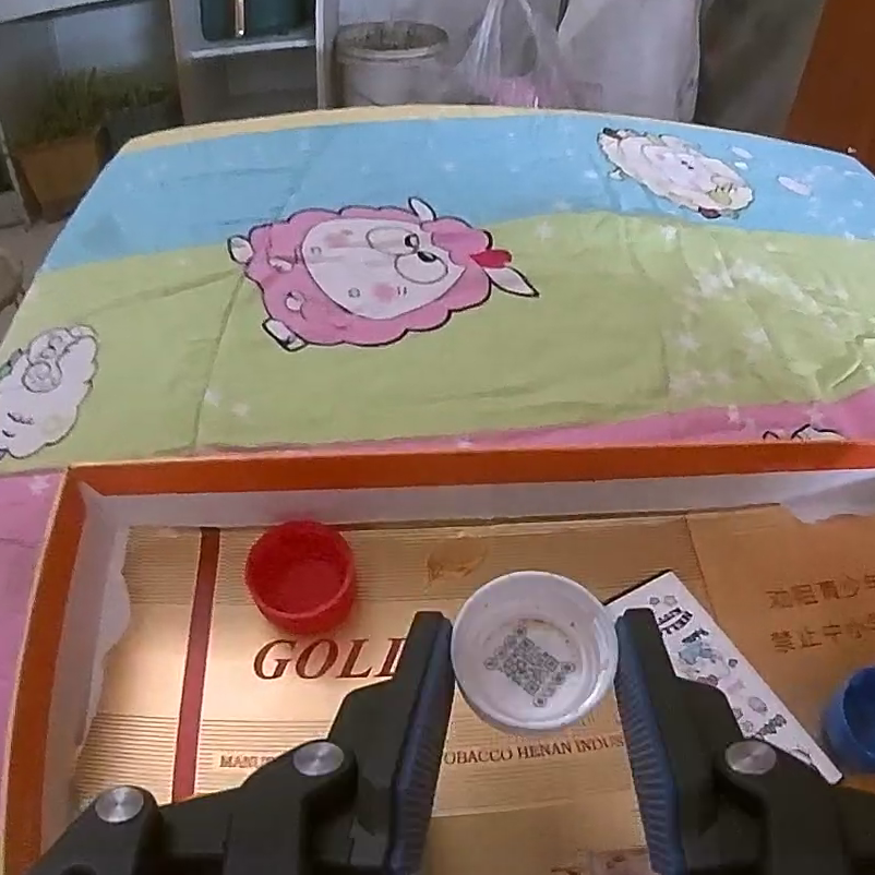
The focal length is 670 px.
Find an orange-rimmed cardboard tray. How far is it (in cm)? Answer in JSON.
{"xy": [501, 467], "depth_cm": 18.4}
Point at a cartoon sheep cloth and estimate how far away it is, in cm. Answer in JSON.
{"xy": [435, 263], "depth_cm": 28.3}
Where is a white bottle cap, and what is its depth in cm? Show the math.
Location: (536, 652)
Edges: (534, 571), (534, 733)
Span in pixels = 733 − 571 = 162 px
Actual span ≈ 3.1 cm
Depth = focal length × actual span / span in pixels = 670 × 3.1 / 162 = 12.8 cm
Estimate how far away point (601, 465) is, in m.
0.189
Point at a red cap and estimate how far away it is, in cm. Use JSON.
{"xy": [301, 574], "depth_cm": 18.0}
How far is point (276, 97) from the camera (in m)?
1.351
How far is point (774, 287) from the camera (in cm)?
30.6
